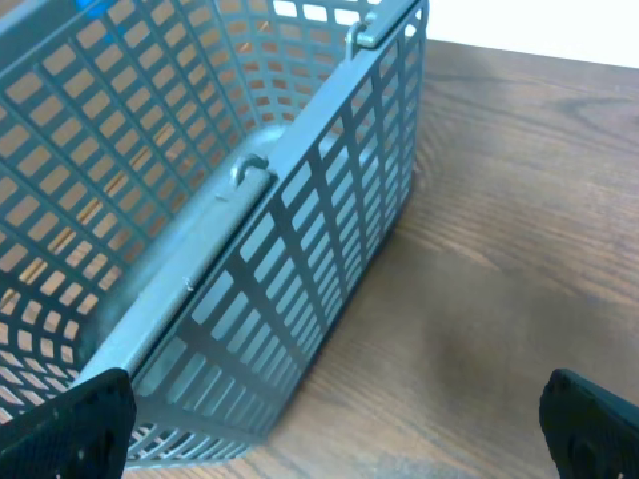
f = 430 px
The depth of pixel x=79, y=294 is 43.6 cm.
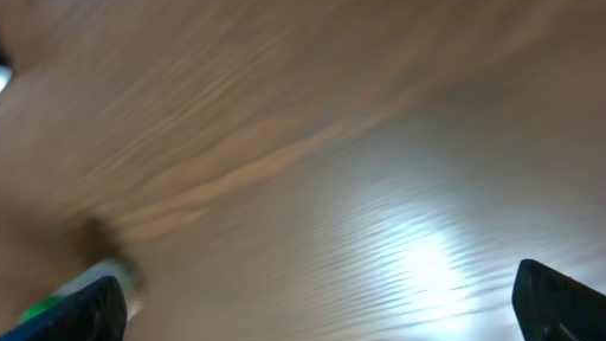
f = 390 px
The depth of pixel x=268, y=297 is 35.6 cm.
